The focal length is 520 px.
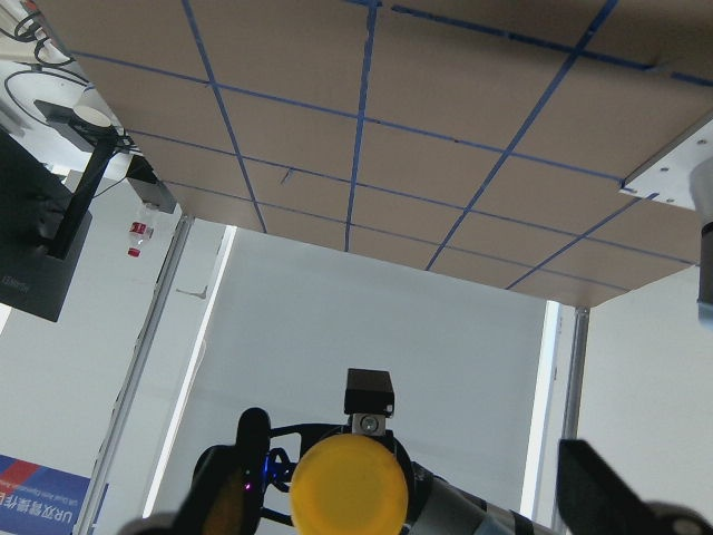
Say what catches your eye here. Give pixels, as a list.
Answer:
- cap [348, 487]

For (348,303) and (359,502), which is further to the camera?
(348,303)

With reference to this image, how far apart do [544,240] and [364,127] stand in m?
0.501

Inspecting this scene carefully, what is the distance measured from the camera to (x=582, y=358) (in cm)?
148.8

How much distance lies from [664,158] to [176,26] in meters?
0.705

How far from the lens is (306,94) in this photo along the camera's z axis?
0.795 meters

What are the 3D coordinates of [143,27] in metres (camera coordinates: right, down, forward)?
(-0.302, -0.337, 0.725)

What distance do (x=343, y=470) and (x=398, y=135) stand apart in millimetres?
639

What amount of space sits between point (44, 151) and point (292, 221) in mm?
766

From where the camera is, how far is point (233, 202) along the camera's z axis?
132.1cm

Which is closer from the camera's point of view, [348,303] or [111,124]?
[111,124]

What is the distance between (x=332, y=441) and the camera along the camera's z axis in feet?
1.081

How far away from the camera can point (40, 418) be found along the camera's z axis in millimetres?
2424

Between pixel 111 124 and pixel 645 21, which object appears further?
pixel 111 124

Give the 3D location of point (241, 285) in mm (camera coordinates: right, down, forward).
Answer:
(-585, 91, 2575)

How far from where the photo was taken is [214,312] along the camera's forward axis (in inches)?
100.06

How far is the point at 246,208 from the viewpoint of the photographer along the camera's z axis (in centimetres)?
134.5

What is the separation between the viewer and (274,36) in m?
0.684
